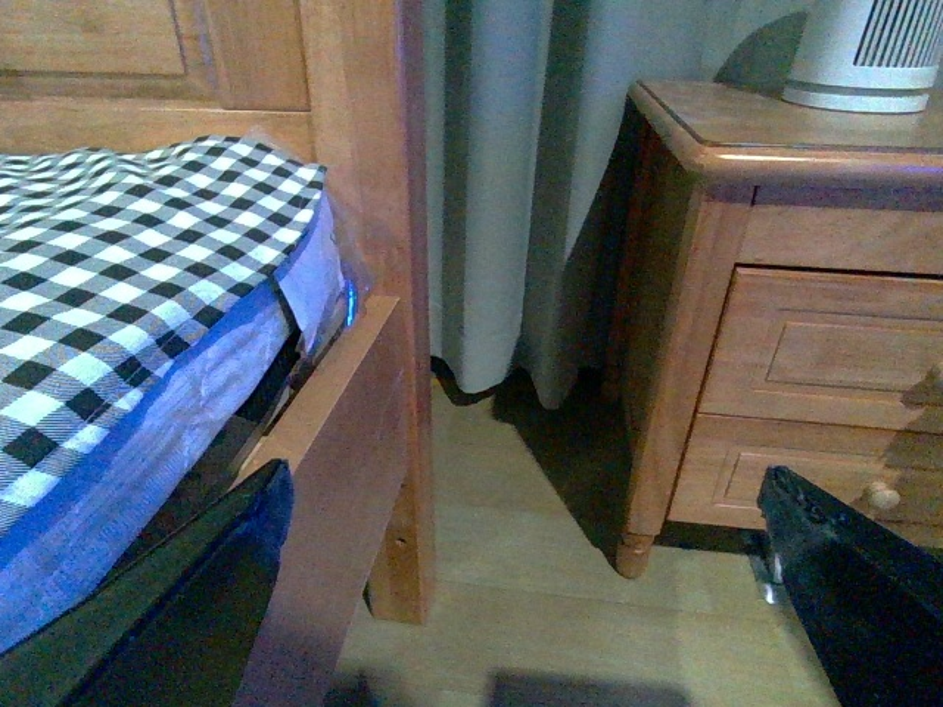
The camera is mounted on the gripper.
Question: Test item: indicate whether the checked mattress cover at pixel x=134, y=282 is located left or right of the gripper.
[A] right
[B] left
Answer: [B]

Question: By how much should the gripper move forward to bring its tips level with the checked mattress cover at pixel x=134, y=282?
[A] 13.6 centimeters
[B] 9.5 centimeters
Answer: [A]

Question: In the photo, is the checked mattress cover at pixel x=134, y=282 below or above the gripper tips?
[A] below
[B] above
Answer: [B]

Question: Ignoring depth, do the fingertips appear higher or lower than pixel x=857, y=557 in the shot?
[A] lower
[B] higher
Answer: [B]

